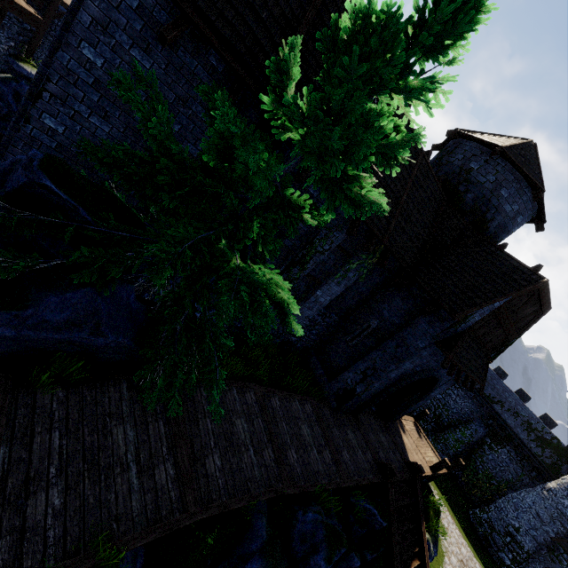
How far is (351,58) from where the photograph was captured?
3.71 m

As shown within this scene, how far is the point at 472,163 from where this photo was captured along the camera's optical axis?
12.4 meters

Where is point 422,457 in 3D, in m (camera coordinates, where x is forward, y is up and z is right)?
(15.13, -9.25, 7.35)

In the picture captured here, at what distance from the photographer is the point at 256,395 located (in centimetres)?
871

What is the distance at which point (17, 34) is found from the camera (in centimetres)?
1762

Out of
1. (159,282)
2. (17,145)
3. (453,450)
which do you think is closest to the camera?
(159,282)

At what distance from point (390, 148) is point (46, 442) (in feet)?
23.3

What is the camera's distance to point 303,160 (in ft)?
16.8

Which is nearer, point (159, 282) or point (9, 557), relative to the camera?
point (159, 282)

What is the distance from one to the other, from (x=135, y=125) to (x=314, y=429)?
10.0 metres

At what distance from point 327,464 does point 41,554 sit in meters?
7.29

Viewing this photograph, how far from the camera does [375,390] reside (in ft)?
38.2

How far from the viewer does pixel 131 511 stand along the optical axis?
4.53 metres

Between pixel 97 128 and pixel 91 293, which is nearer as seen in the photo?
pixel 91 293

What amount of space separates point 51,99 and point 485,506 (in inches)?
1646

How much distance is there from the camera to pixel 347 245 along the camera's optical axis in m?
10.1

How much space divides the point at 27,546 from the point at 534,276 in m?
14.5

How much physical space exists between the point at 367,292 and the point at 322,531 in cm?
827

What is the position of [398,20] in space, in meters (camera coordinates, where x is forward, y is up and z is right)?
(3.26, 3.02, 1.31)

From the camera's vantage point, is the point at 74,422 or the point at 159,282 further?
the point at 74,422

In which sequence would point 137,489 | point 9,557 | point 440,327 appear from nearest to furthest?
point 9,557
point 137,489
point 440,327

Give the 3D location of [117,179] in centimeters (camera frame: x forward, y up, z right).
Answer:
(384, 141, -225)

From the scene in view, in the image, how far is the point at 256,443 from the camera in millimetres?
7410
